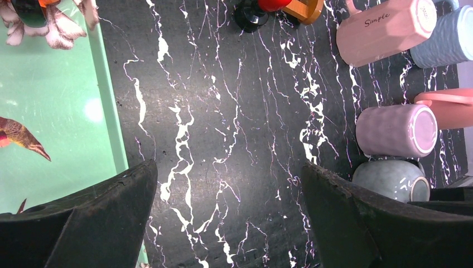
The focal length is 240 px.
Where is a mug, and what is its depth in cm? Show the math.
Position in the image: (449, 103)
Edges: (443, 90), (445, 128)
Size in pixels = √((445 − 443)² + (128 − 90)²) = 38 px
True size ≈ 7.6 cm
Distance = focal length × true size ÷ size in pixels = 240 × 7.6 ÷ 38 = 48.0 cm
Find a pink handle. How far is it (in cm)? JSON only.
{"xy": [429, 96], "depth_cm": 46.2}
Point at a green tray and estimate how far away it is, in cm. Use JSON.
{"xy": [58, 97], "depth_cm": 22.4}
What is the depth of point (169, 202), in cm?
27.5
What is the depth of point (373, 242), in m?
0.07
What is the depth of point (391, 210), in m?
0.07
